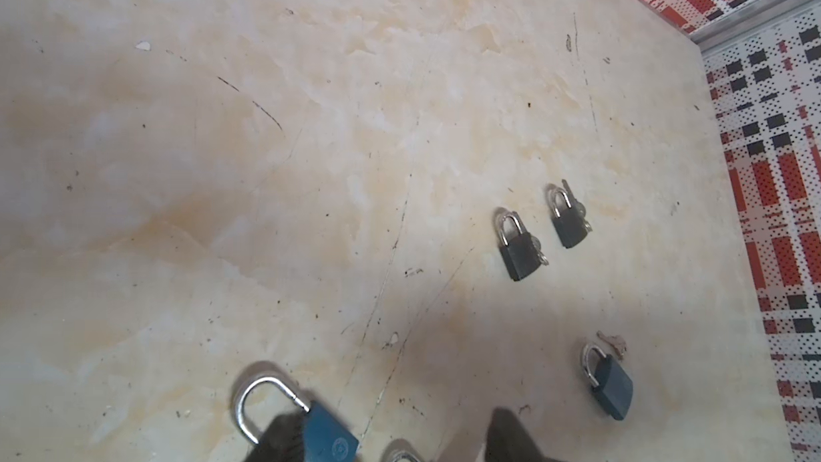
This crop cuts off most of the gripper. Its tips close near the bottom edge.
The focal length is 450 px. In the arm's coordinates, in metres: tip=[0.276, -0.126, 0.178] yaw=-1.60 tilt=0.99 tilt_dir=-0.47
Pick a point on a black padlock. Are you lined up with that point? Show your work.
Black padlock: at (573, 226)
Where the gripper would land if lowered vertically: (205, 409)
Offset right in the picture ≈ 0.304 m
Offset up in the picture ≈ 0.133 m
Picture right, in the arm's axes = (cos(yaw), sin(yaw)) = (cos(-1.60), sin(-1.60)) = (-0.029, -1.000)
Picture up, in the arm's axes = (-sin(yaw), cos(yaw)) = (1.000, -0.029)
Move = offset right × picture right + offset up × picture up = 0.304 × (-0.029, -1.000) + 0.133 × (1.000, -0.029) = (0.124, -0.308) m
Target = tip + move = (0.276, -0.126) + (0.124, -0.308) = (0.400, -0.434) m
Length of the move = √(0.124² + (-0.308)²) = 0.332 m
Lined up (within 0.02 m)? 0.332 ≥ 0.02, so no
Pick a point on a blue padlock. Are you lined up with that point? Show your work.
Blue padlock: at (608, 380)
Where the gripper would land if lowered vertically: (205, 409)
Offset right in the picture ≈ 0.322 m
Offset up in the picture ≈ 0.010 m
Picture right, in the arm's axes = (cos(yaw), sin(yaw)) = (cos(-1.60), sin(-1.60)) = (-0.029, -1.000)
Picture up, in the arm's axes = (-sin(yaw), cos(yaw)) = (1.000, -0.029)
Move = offset right × picture right + offset up × picture up = 0.322 × (-0.029, -1.000) + 0.010 × (1.000, -0.029) = (0.001, -0.322) m
Target = tip + move = (0.276, -0.126) + (0.001, -0.322) = (0.277, -0.448) m
Length of the move = √(0.001² + (-0.322)²) = 0.322 m
Lined up (within 0.02 m)? 0.322 ≥ 0.02, so no
